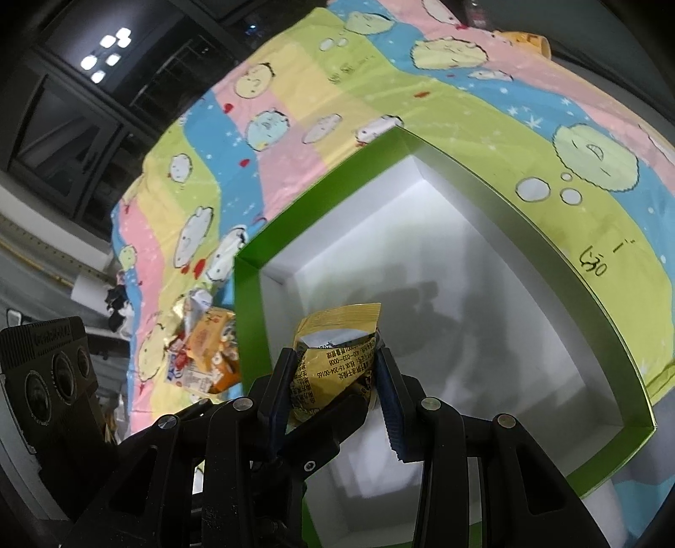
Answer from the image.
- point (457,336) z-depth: 164 mm
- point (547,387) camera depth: 114 mm
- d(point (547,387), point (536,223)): 129 mm
